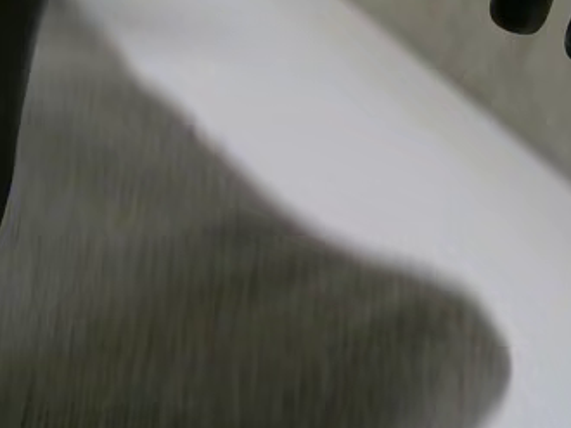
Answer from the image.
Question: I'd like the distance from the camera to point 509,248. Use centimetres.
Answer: 47.5 centimetres.

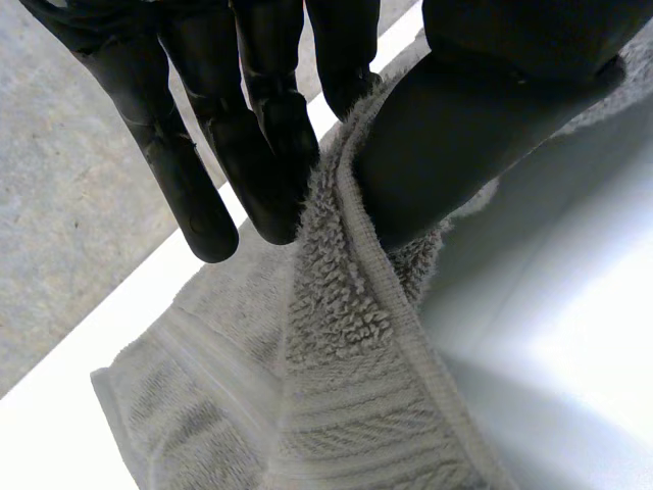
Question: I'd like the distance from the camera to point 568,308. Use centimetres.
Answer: 16.5 centimetres.

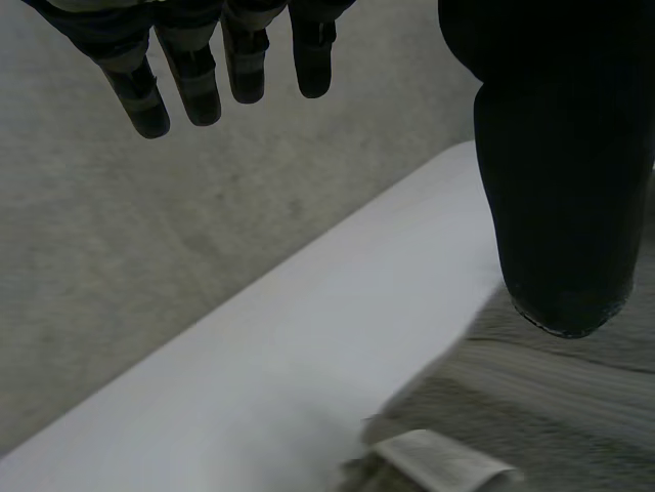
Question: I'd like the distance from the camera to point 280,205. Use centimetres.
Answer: 71.5 centimetres.

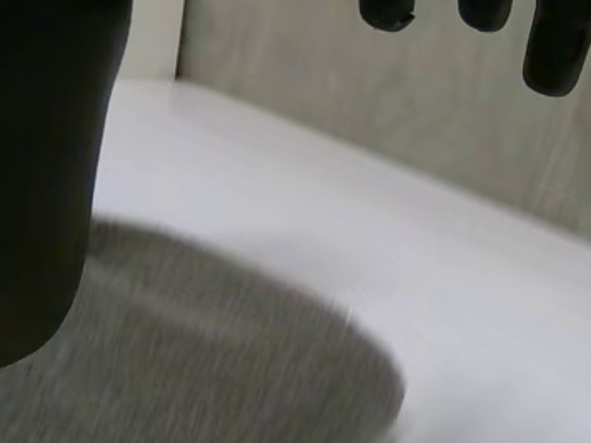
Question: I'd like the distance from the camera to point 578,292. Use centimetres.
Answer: 53.6 centimetres.

